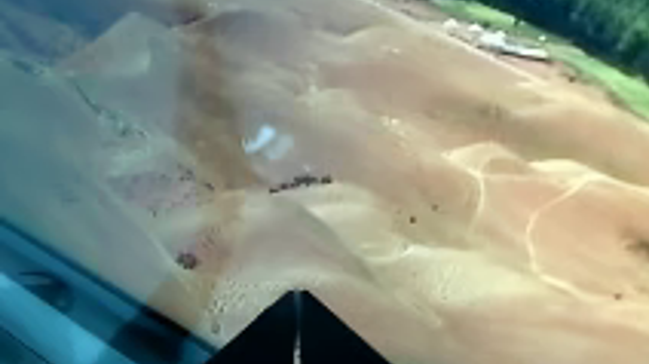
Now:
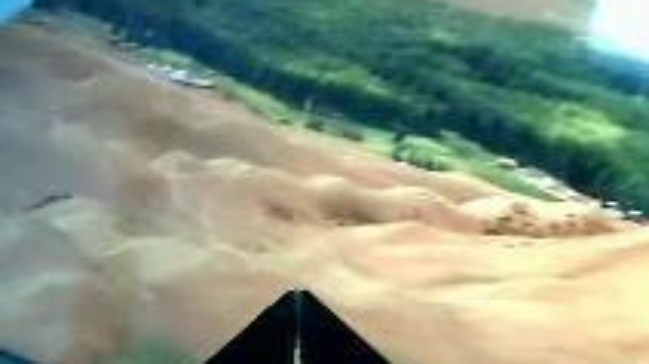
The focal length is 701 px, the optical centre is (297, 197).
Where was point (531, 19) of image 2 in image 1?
out of view
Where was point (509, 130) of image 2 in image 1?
out of view
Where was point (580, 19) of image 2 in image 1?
out of view
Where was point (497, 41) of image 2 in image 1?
out of view
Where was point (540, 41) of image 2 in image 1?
out of view
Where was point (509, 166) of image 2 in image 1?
out of view
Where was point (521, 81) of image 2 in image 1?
out of view
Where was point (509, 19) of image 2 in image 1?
out of view
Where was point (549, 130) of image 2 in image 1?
out of view
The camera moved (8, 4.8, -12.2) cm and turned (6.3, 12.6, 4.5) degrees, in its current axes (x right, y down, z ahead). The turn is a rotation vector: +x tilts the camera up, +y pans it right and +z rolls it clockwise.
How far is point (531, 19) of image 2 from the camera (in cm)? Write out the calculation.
Same point in image 1: out of view, so can't triangulate
Estimated depth ≈ 37.9 cm
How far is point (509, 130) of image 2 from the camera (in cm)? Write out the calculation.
Same point in image 1: out of view, so can't triangulate
Estimated depth ≈ 38.7 cm
